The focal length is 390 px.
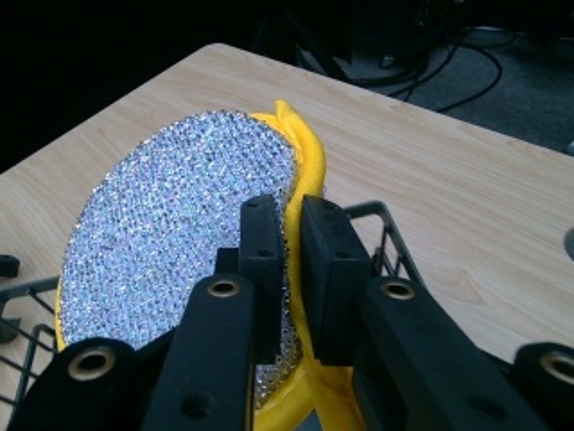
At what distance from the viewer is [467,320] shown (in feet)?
0.904

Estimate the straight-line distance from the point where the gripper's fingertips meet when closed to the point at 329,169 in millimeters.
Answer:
283

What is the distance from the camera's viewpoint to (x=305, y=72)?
1.660 feet

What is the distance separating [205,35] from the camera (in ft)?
3.119

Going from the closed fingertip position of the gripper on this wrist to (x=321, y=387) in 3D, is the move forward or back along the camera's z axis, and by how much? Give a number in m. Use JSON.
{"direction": "back", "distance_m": 0.018}

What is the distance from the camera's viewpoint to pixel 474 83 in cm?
154.5

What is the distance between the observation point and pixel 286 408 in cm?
9.9

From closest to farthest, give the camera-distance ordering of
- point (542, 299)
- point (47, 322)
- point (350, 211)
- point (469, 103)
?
point (350, 211), point (542, 299), point (47, 322), point (469, 103)

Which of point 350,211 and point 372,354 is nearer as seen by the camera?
point 372,354

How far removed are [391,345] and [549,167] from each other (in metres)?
0.365

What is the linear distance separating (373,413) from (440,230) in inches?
10.99

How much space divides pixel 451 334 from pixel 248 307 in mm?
32

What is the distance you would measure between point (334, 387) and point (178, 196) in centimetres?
9.3

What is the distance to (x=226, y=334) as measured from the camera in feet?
0.196

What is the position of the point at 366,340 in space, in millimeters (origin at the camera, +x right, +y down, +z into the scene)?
(15, 24, 77)

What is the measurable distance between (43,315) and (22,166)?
0.775 feet

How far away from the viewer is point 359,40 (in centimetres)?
163.7

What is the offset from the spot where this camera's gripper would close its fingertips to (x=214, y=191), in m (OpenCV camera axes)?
(-0.027, -0.015, 0.031)

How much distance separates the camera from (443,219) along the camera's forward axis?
33.3 cm

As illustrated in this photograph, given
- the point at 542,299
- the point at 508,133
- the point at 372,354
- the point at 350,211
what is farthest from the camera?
the point at 508,133

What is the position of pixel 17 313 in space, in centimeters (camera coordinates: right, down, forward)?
(-23.8, 8.6, 32.4)

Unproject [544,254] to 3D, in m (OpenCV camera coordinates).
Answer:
(0.189, 0.028, 0.302)

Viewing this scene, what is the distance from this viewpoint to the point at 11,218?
1.312 feet

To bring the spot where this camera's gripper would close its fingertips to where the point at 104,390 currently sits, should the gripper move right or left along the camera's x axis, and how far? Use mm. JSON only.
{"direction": "left", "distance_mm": 24}

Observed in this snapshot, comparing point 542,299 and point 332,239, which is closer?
point 332,239

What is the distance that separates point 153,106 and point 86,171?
0.129 metres

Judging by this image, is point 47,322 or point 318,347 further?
point 47,322
